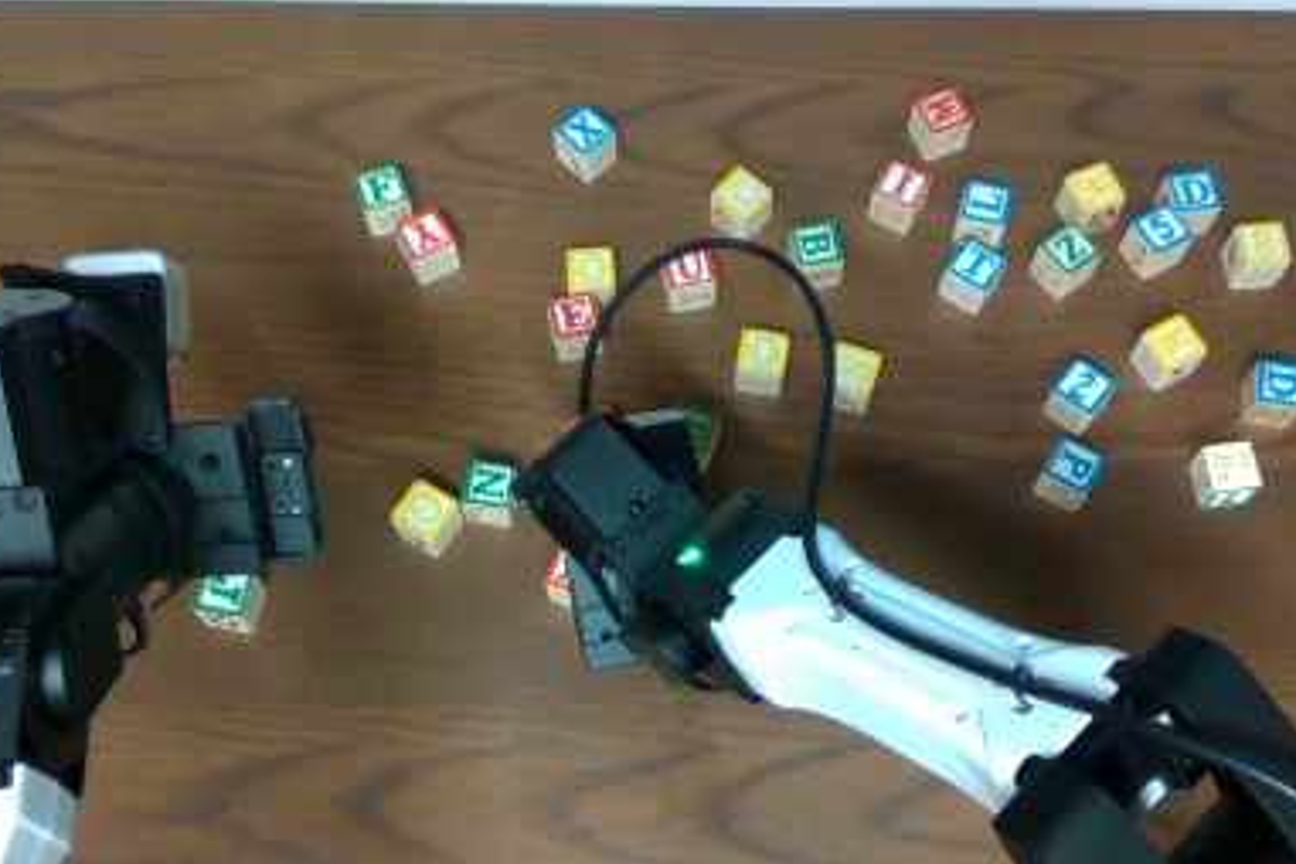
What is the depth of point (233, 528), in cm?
62.7
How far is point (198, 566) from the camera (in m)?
0.634
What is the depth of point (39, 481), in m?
0.497
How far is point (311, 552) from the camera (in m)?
0.650
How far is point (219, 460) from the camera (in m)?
0.616
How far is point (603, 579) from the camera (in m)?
0.825
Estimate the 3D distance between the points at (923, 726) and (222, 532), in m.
0.290
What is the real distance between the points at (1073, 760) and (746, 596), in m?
0.169
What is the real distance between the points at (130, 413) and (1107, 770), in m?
0.403
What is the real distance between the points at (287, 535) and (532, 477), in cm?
12.3
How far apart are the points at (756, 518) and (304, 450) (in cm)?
19.0
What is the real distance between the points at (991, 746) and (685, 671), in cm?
18.0
